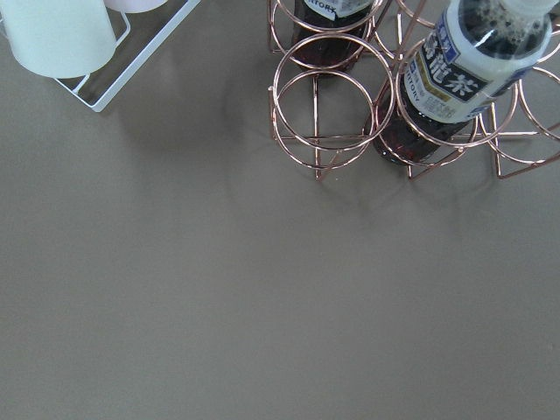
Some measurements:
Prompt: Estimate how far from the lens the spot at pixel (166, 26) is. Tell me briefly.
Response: 40.3 centimeters.

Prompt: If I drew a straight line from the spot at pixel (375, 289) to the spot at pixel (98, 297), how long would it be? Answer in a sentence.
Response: It comes to 26.0 centimeters.

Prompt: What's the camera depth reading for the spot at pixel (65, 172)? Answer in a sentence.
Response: That's 39.4 centimeters.

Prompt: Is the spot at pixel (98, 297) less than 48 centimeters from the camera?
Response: Yep

